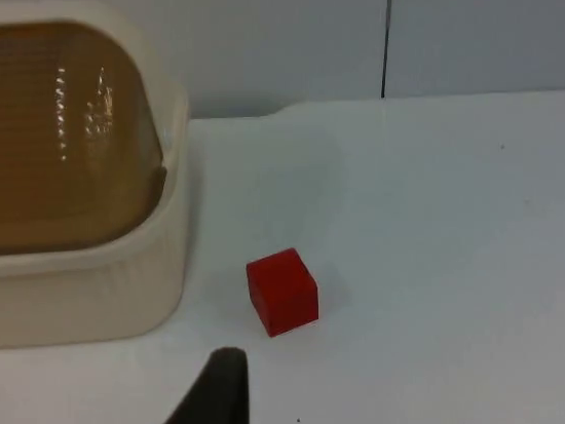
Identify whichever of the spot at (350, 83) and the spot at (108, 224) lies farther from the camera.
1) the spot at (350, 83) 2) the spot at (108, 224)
1)
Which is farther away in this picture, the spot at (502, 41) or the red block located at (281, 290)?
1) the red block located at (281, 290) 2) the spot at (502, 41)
2)
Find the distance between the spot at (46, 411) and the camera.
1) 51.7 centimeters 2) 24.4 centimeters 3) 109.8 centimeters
1)
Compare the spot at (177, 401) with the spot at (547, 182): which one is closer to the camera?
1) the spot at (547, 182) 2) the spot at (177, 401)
2)
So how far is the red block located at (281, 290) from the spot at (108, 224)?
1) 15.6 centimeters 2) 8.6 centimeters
1)
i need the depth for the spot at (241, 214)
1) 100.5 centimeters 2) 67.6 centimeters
2)
